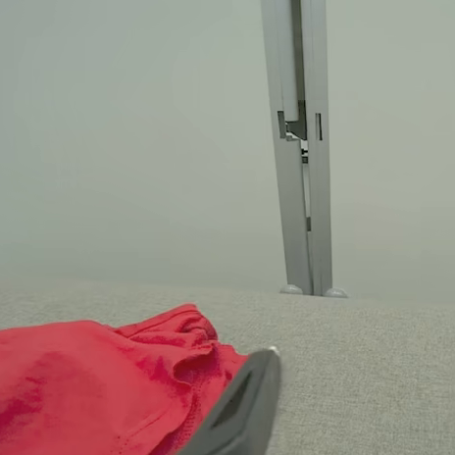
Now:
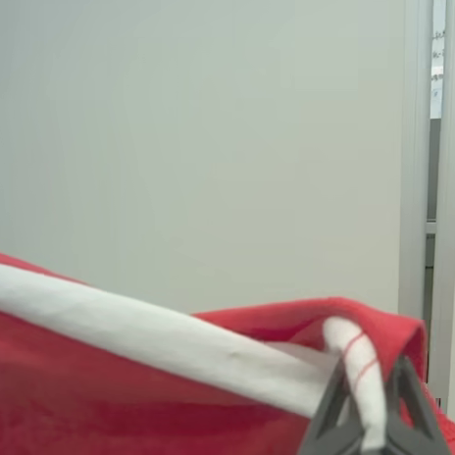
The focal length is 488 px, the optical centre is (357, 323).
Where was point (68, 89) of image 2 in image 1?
out of view
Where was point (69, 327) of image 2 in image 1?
moved
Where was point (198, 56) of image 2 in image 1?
out of view
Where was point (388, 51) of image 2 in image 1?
out of view
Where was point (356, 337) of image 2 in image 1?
moved
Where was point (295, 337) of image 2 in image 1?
moved
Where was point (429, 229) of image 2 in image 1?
out of view
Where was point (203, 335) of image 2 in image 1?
moved
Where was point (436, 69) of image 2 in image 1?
out of view
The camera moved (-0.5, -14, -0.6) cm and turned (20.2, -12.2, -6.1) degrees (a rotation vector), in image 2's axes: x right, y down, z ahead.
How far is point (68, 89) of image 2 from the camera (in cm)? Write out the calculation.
Match in image 1: out of view, so can't triangulate
Depth by eye: about 86.9 cm
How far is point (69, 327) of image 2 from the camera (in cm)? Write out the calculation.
Match in image 1: it moved, so can't triangulate
Depth by eye: about 11.1 cm
